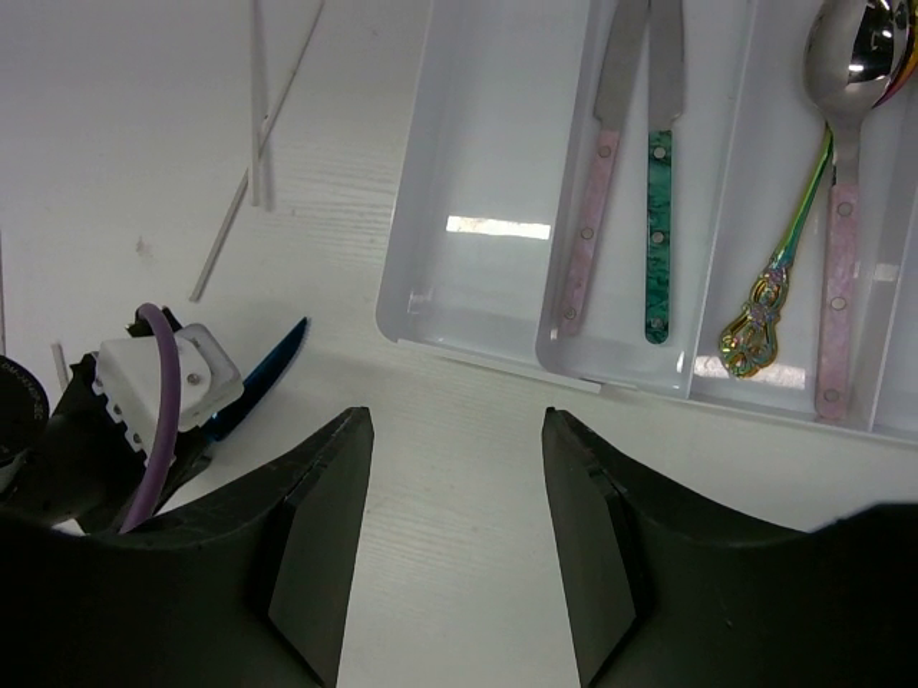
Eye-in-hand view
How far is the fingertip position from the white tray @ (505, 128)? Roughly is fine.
0.25m
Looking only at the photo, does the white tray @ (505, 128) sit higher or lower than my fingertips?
higher
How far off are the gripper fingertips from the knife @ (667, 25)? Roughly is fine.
0.28m
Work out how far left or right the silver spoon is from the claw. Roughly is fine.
0.18m to the right
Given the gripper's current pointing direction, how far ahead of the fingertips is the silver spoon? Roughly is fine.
0.19m
